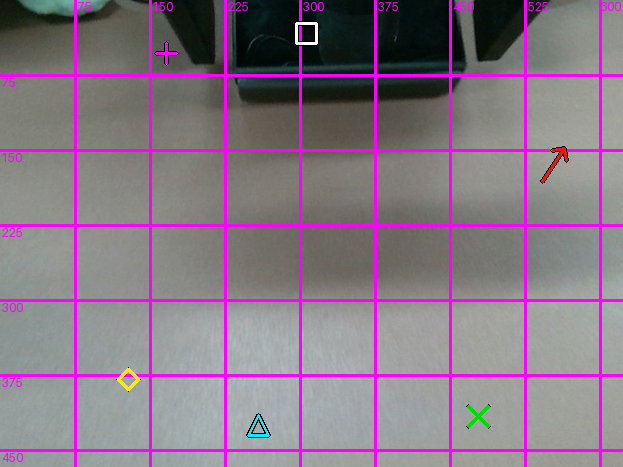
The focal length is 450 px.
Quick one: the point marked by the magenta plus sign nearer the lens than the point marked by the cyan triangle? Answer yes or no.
no
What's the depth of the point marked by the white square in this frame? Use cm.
Depth: 14.0 centimeters.
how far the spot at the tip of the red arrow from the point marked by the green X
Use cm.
Just about 8.9 centimeters.
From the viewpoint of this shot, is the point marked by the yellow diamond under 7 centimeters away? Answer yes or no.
no
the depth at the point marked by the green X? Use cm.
That's 12.9 centimeters.
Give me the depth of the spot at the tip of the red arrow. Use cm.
Maybe 14.4 centimeters.
